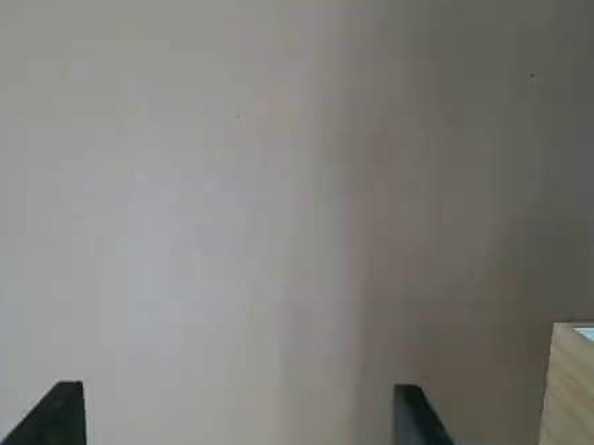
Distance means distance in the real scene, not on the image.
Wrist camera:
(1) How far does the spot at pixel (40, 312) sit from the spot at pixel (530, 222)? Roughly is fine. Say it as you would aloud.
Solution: fifty-four centimetres
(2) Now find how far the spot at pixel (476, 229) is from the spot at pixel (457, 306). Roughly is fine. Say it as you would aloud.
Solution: nine centimetres
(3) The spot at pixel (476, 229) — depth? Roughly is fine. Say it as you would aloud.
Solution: fifty-six centimetres
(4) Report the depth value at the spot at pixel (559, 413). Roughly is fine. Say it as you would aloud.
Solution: fifty-nine centimetres
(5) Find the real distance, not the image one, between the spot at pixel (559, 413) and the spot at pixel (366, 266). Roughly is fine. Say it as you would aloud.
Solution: twenty-seven centimetres
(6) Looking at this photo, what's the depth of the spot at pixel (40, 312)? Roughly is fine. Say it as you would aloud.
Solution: fifty-six centimetres
